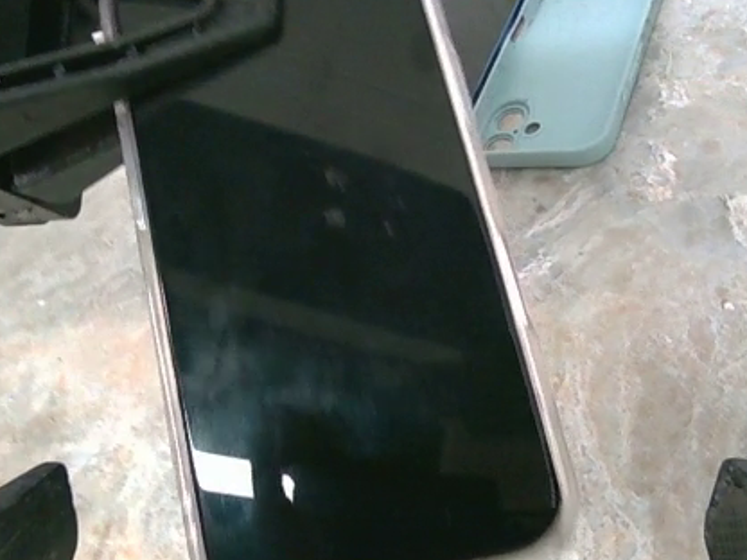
Direction to move the gripper sideways, away from the teal empty case near column 580, row 52: left.
Gripper direction (vertical, image) to get away from the dark phone: down.
The dark phone near column 489, row 18 reaches the teal empty case near column 580, row 52 after moving, by the camera's directions, 1 inch right, 1 inch down and 2 inches back.
